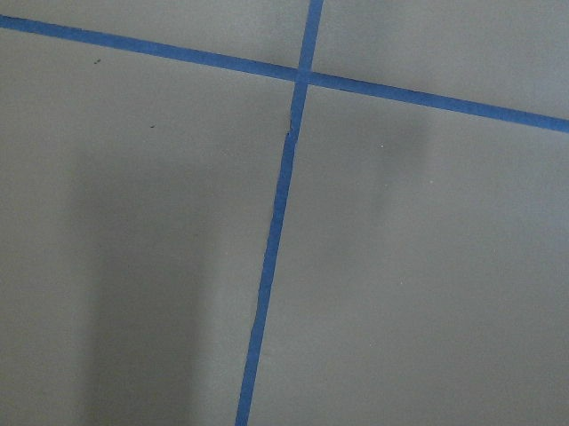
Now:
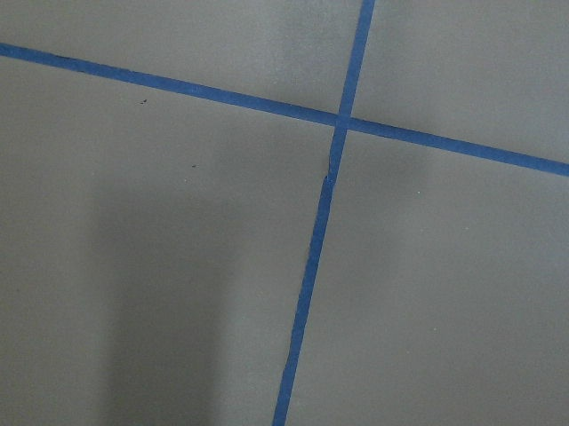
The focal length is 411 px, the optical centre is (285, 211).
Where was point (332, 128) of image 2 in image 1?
[293, 83]
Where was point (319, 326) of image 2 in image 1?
[286, 284]
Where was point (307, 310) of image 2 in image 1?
[273, 268]
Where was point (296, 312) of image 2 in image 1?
[263, 271]
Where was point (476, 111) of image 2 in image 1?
[439, 61]
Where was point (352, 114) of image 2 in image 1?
[312, 69]
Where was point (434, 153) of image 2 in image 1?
[397, 106]
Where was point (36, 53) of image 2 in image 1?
out of view
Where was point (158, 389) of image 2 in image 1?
[128, 351]
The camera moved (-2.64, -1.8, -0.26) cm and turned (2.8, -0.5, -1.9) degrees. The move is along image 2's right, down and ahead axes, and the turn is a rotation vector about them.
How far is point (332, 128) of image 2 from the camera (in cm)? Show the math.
In image 1: (293, 83)
Lens distortion: small
Without the rotation = (293, 83) rotated by (-2.8, 0.5, 1.9) degrees = (300, 105)
Shift in x = 300 − 332 = -32 px
Pixels from centre = 300 − 285 = 15 px
Depth = (focal length × move right − pixels from centre × move ahead) ÷ shift = (411 × (-2.64) − 15 × (-0.26)) ÷ (-32) = (-1085.04 − (-3.9)) ÷ (-32) = -1081.14 ÷ (-32) = 33.8 cm
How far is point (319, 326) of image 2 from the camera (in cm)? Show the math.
In image 1: (286, 284)
Lens distortion: small
Without the rotation = (286, 284) rotated by (-2.8, 0.5, 1.9) degrees = (287, 305)
Shift in x = 287 − 319 = -32 px
Pixels from centre = 287 − 285 = 2 px
Depth = (focal length × move right − pixels from centre × move ahead) ÷ shift = (411 × (-2.64) − 2 × (-0.26)) ÷ (-32) = (-1085.04 − (-0.52)) ÷ (-32) = -1084.52 ÷ (-32) = 33.9 cm
